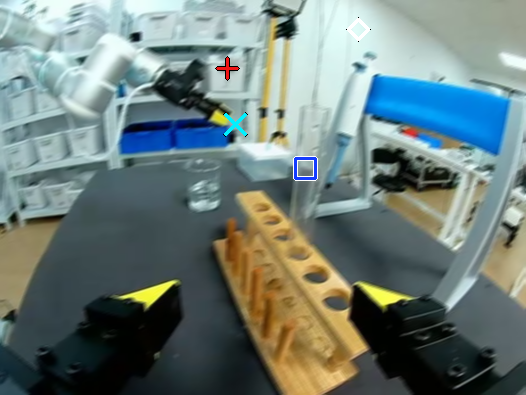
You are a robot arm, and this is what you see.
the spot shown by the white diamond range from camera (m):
2.3
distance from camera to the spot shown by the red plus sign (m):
1.6
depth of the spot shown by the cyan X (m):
2.3
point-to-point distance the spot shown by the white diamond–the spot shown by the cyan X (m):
2.0
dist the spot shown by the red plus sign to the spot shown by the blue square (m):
1.7
